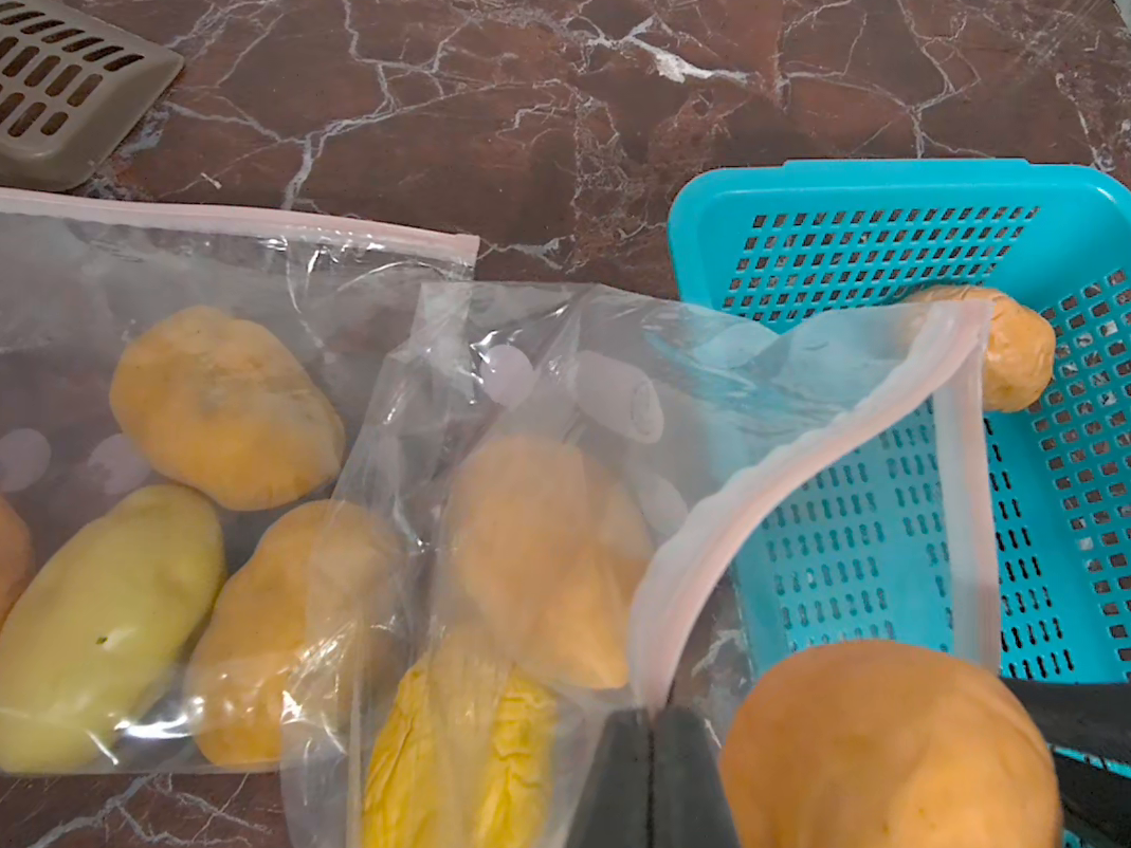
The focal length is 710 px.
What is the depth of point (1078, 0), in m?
0.616
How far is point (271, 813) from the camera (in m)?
0.276
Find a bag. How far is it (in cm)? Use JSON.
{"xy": [40, 350], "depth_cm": 31.4}
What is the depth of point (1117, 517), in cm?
37.5
